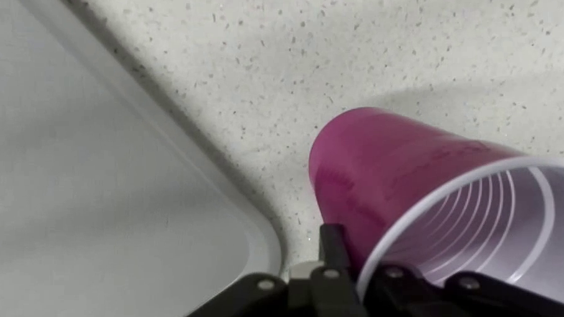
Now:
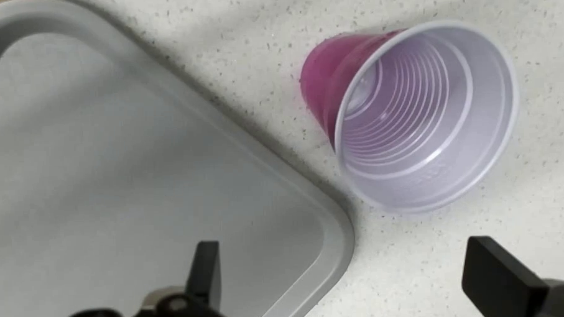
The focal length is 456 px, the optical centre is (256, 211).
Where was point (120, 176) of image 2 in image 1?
[14, 133]
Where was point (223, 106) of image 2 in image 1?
[151, 75]
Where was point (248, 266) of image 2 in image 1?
[159, 268]
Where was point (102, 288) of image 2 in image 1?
out of view
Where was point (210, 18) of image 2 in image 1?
out of view
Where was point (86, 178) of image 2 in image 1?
out of view
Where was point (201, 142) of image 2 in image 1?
[118, 113]
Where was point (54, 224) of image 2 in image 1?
out of view
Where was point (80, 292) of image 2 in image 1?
out of view
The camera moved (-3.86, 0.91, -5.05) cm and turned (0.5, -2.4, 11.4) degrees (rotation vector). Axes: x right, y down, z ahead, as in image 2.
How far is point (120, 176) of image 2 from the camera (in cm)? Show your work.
Match in image 1: (14, 133)
Lens distortion: small
Without the rotation = (14, 133) rotated by (-0.5, 2.4, -11.4) degrees = (28, 185)
Disparity in x = 28 - 120 = -92 px
Pixels from centre = 28 - 256 = -228 px
Depth = (focal length * move right - pixels from centre * move ahead) / disparity = (456 * (-3.86) - (-228) * (-5.05)) / (-92) = (-1760.16 - 1151.4) / (-92) = -2911.56 / (-92) = 31.6 cm
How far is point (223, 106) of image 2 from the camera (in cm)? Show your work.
Match in image 1: (151, 75)
Lens distortion: small
Without the rotation = (151, 75) rotated by (-0.5, 2.4, -11.4) degrees = (147, 102)
Disparity in x = 147 - 223 = -76 px
Pixels from centre = 147 - 256 = -109 px
Depth = (focal length * move right - pixels from centre * move ahead) / disparity = (456 * (-3.86) - (-109) * (-5.05)) / (-76) = (-1760.16 - 550.45) / (-76) = -2310.61 / (-76) = 30.4 cm
